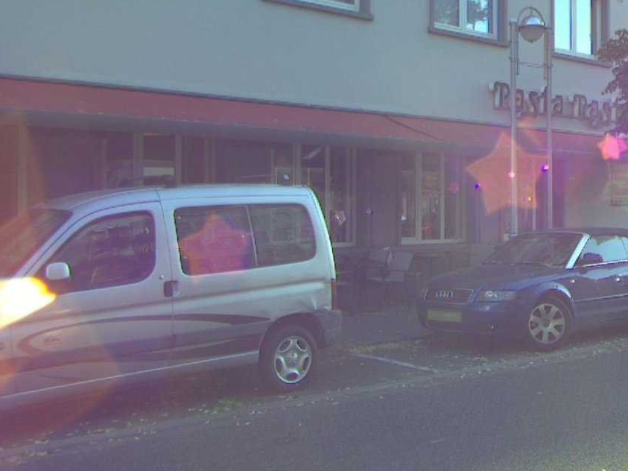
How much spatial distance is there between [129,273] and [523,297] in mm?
4333

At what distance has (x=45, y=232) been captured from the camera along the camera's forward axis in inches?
215

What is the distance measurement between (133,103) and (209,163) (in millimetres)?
2334

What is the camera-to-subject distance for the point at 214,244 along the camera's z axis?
685 cm

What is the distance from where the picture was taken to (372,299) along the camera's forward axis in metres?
11.8

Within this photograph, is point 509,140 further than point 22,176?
Yes

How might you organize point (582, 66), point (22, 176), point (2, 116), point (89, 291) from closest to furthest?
point (89, 291), point (2, 116), point (22, 176), point (582, 66)

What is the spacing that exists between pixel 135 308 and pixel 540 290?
4.65 m

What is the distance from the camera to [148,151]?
15704mm

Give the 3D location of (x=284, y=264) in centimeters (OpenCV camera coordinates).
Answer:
(-25, 24, 649)

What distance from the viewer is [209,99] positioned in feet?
33.9

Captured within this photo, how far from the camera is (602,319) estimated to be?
8683 millimetres

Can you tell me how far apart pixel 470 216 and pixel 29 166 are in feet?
25.2

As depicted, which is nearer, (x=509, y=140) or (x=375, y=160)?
(x=509, y=140)

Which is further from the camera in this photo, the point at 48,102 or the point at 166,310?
the point at 48,102

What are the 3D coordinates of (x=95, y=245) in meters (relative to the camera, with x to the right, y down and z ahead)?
(-1.99, 0.08, 7.06)

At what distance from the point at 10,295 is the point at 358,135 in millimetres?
5715

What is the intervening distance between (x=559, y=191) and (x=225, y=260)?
10.4 meters

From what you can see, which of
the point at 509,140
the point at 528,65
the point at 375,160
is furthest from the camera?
the point at 528,65

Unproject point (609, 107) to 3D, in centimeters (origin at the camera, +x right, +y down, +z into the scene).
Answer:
(666, -277, 1585)

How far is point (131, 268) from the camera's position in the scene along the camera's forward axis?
5738 mm

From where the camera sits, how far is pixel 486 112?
13.9m

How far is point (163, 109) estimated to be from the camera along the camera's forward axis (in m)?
8.92
